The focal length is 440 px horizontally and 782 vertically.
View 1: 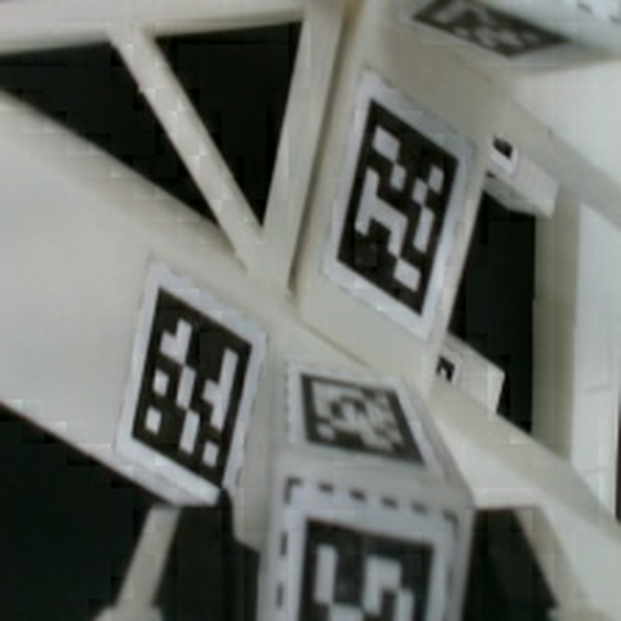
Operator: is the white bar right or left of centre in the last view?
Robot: left
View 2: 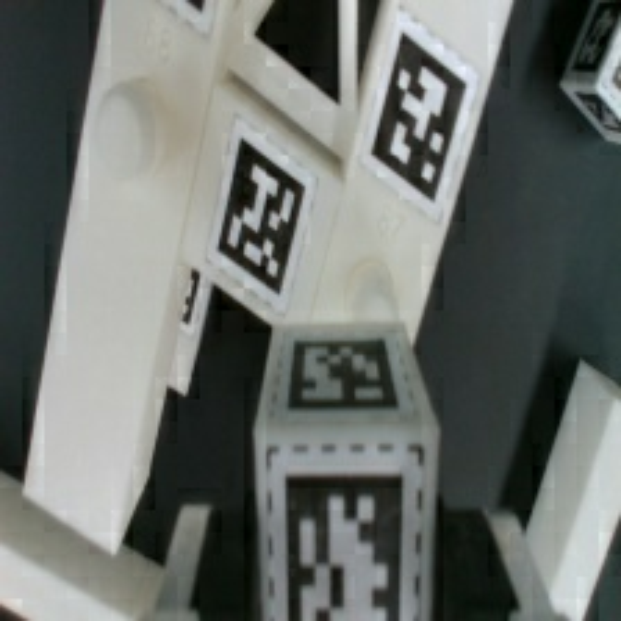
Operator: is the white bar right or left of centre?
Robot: right
